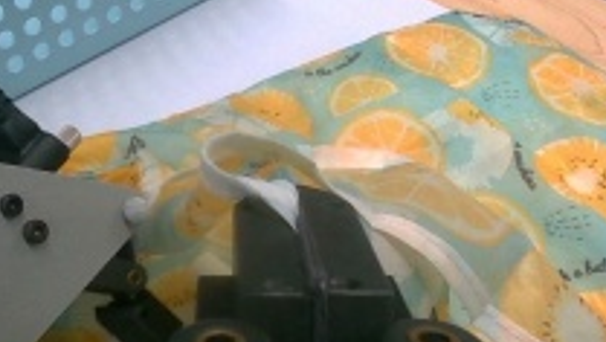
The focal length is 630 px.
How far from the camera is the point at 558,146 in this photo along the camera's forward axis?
296mm

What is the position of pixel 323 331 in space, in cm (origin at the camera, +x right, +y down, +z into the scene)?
(0.2, 2.0, 7.9)

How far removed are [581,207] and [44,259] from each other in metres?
0.22

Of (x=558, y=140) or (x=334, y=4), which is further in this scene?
(x=334, y=4)

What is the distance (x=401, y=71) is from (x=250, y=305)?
25.7 centimetres

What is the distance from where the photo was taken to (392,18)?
373mm

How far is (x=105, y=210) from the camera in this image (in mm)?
137

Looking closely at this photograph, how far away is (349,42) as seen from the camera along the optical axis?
35.9cm

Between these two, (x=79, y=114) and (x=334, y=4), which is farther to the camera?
(x=334, y=4)

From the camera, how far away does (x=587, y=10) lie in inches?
16.08

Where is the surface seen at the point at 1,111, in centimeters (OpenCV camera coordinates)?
(-7.5, -1.5, 15.0)

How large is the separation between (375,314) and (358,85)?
9.56 inches

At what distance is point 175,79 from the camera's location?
33.4 cm

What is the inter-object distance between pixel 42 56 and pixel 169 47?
0.230ft

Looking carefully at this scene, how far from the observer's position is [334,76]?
0.32 meters

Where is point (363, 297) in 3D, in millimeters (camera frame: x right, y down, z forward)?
(7, 16, 80)

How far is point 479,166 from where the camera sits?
0.29m

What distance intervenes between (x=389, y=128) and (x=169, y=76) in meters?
0.12

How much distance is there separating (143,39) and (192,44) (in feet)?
0.10

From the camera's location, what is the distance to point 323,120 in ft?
1.00
